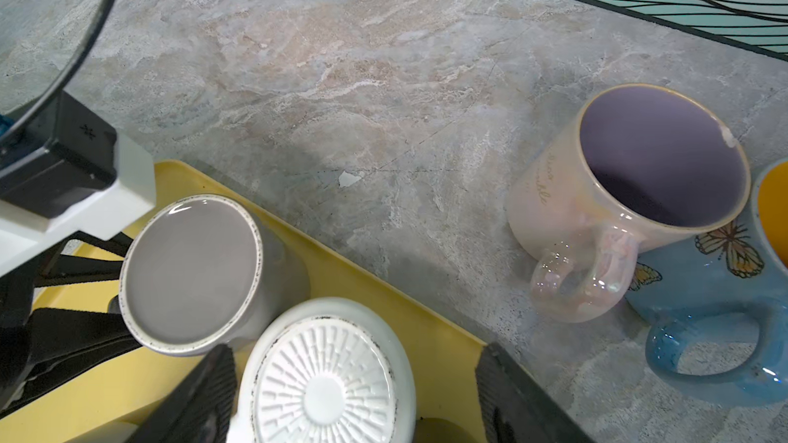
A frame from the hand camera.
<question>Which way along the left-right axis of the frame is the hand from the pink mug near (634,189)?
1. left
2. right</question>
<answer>1. left</answer>
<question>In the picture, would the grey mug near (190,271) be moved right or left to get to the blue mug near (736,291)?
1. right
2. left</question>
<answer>1. right</answer>
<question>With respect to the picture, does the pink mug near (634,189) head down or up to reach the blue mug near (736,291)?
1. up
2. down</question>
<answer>2. down</answer>
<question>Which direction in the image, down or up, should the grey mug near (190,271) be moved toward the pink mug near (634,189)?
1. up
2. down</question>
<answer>1. up</answer>
